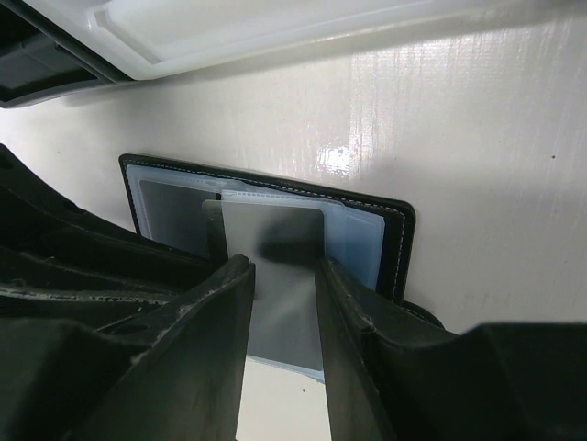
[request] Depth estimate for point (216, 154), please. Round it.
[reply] Maybe 17 cm.
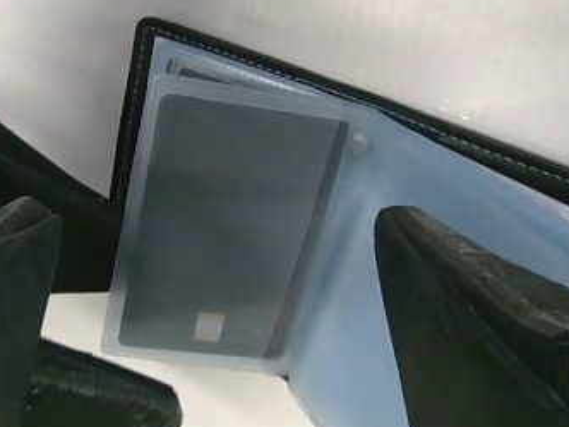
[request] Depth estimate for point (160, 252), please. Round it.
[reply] Maybe 21 cm.
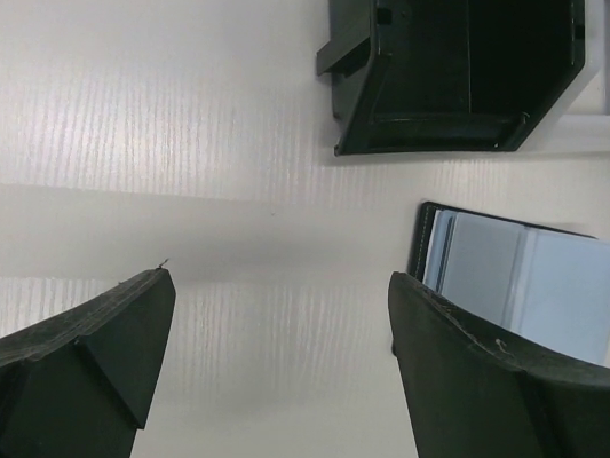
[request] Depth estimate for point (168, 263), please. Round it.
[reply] Maybe 25 cm.
